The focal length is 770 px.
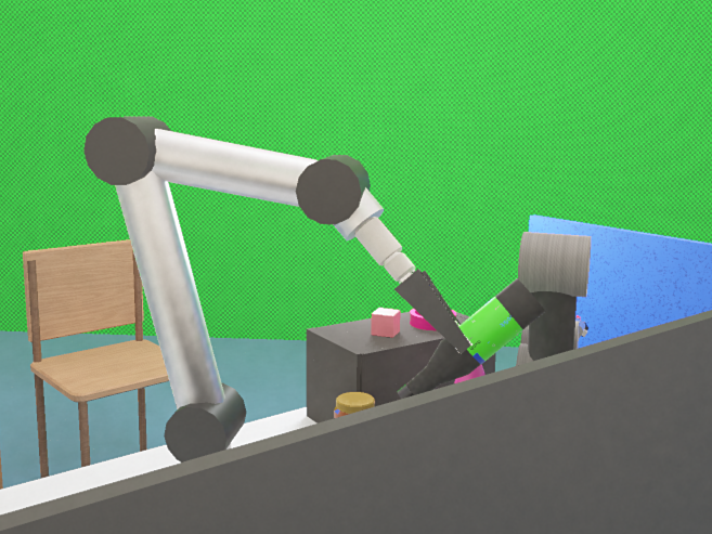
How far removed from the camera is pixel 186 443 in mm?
1115

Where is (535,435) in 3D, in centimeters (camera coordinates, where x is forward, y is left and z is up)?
(79.7, -18.6, -17.5)

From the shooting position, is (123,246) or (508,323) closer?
(508,323)

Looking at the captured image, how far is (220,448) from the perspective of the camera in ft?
3.638

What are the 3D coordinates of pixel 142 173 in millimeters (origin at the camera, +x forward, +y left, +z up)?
(1043, 289, 126)

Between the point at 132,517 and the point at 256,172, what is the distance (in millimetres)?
616

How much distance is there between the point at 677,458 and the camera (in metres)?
0.991

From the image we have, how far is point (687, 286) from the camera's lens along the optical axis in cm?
163.0

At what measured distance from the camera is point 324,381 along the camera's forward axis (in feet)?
4.878

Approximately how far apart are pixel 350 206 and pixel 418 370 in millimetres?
501

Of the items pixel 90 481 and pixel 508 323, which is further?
pixel 90 481

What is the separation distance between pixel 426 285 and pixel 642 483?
363mm

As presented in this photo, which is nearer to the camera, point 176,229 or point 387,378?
point 176,229

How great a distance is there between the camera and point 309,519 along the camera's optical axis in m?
0.630

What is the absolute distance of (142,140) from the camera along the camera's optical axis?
3.383ft

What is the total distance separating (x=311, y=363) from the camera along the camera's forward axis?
4.997 feet

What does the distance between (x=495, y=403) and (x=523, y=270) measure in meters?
0.432
